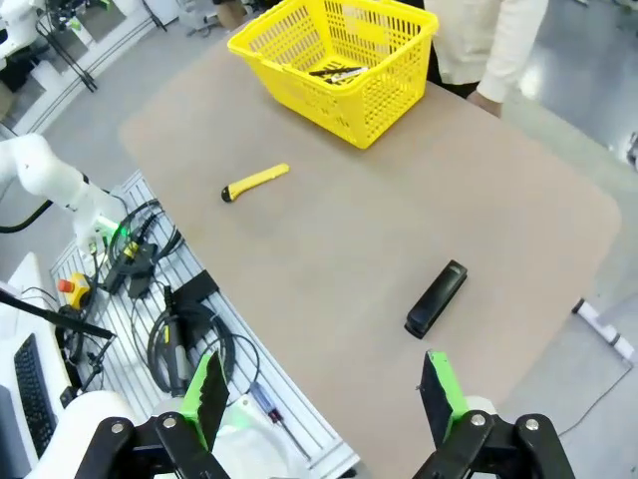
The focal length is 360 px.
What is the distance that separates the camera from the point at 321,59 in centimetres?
79.3

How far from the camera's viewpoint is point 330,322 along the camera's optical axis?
546 mm

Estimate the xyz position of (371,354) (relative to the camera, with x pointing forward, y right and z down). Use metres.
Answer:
(0.509, 0.075, 0.156)

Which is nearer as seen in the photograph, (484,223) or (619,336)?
(484,223)

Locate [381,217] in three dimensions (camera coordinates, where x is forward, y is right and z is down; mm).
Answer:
(597, 103, -51)

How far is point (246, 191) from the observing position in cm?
70.3

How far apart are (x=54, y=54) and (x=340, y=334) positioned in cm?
448.6

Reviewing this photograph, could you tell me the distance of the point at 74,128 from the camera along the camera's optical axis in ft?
9.969

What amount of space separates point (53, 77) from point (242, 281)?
433.3 centimetres

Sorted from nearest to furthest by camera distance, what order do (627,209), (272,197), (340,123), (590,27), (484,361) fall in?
(484,361), (340,123), (272,197), (627,209), (590,27)

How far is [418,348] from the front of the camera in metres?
0.493

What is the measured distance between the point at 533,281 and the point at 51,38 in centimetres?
461.0

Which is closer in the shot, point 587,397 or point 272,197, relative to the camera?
point 272,197

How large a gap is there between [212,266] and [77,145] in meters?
3.216

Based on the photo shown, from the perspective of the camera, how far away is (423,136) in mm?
640

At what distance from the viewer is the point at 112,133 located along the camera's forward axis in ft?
8.716

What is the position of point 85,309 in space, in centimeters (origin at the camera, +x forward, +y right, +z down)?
(85.9, -65.6, 17.4)

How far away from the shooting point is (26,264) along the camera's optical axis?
992 mm

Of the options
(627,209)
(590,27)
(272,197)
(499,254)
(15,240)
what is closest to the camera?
(499,254)

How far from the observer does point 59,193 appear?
746 mm

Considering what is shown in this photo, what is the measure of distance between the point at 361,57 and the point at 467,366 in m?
0.662

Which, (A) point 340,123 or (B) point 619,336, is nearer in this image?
(A) point 340,123

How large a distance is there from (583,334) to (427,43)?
1.263 meters
